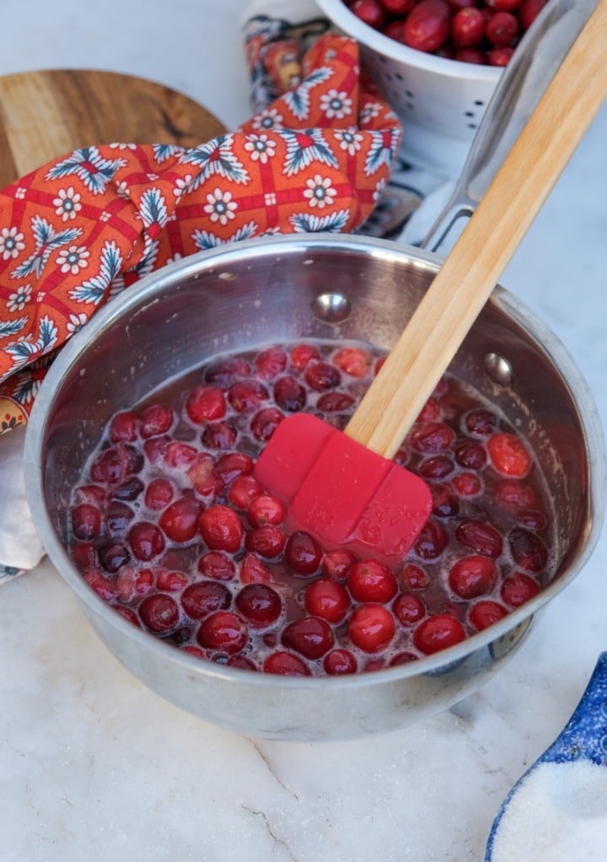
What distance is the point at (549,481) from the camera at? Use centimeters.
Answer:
~52.6 centimeters
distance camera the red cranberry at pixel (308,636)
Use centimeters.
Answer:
~47.3 centimeters
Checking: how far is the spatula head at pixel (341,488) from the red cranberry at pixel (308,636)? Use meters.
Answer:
~0.055 meters
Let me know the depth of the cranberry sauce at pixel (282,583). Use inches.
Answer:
~19.7 inches
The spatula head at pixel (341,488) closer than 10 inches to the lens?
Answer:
nope
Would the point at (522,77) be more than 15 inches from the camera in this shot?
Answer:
yep
